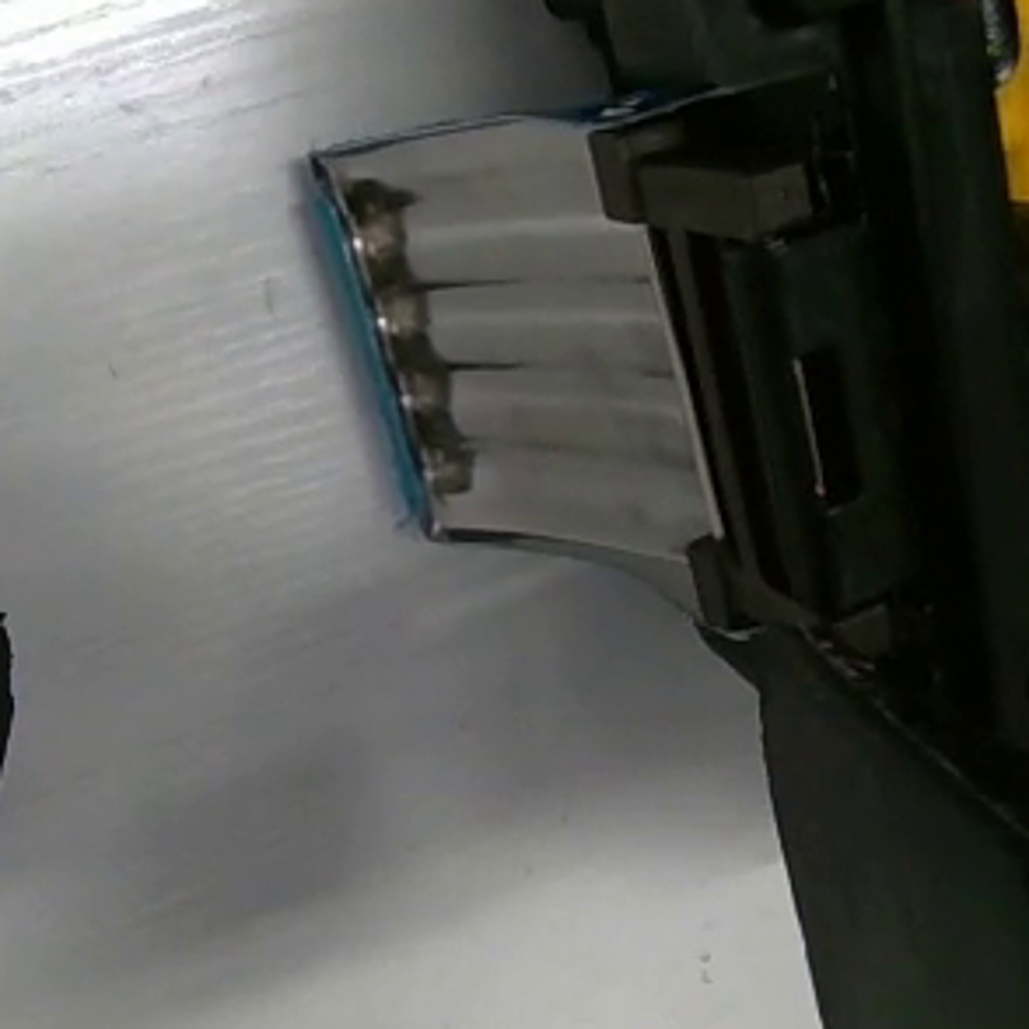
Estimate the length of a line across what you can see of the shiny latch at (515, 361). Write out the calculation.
Actual size: about 6.1 cm
Opposite edges: (453, 128), (565, 548)
Size in pixels = sqrt((565 - 453)^2 + (548 - 128)^2) = 435 px
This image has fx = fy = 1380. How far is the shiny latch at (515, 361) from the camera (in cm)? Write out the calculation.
Depth = focal length * actual size / size in pixels = 1380 * 6.1 / 435 = 19.4 cm
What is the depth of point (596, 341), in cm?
17.6
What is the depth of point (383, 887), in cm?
25.4
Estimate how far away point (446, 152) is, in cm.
18.5
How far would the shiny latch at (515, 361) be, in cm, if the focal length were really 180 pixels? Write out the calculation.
Depth = focal length * actual size / size in pixels = 180 * 6.1 / 435 = 2.5 cm
